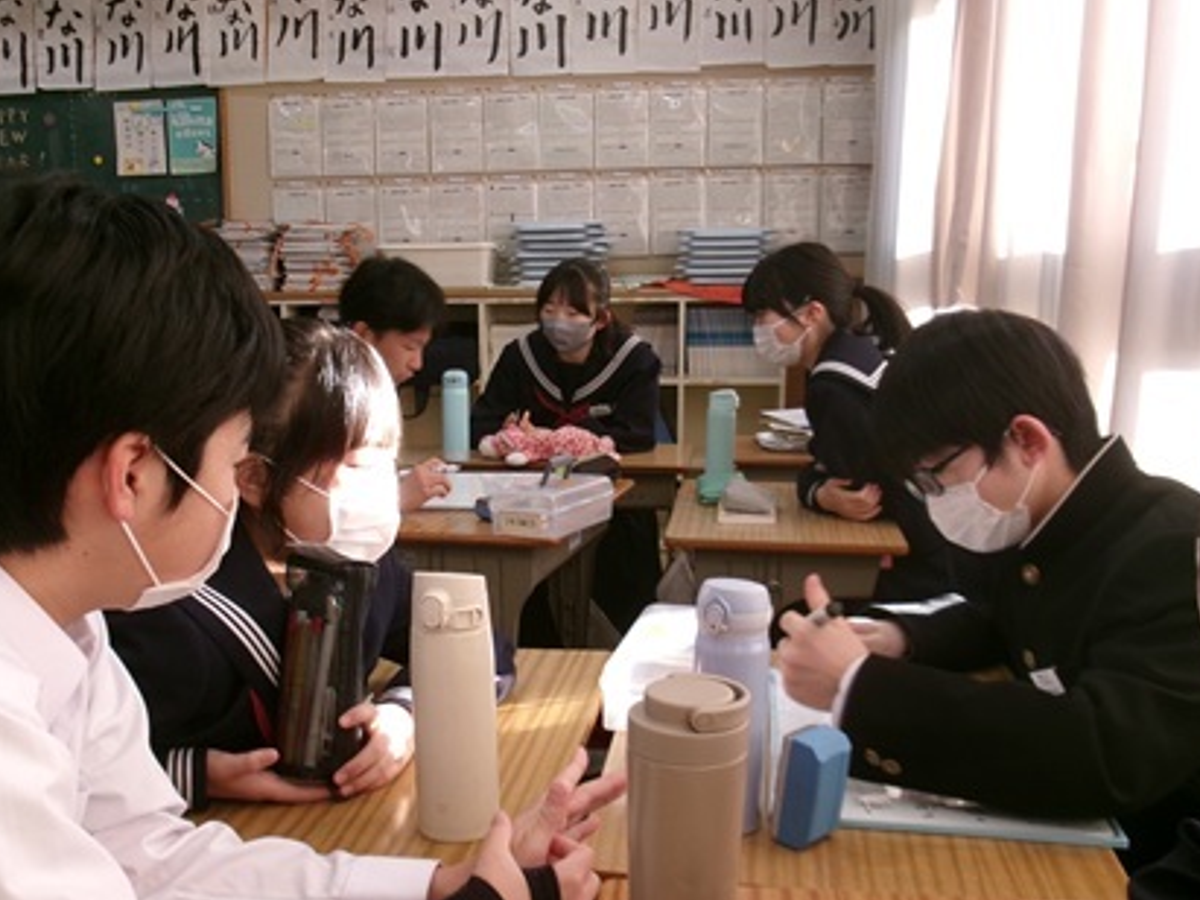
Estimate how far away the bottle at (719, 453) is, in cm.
279.7
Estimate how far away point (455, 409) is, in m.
3.242
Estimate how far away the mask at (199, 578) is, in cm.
88.5
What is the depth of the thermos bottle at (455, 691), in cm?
120.9
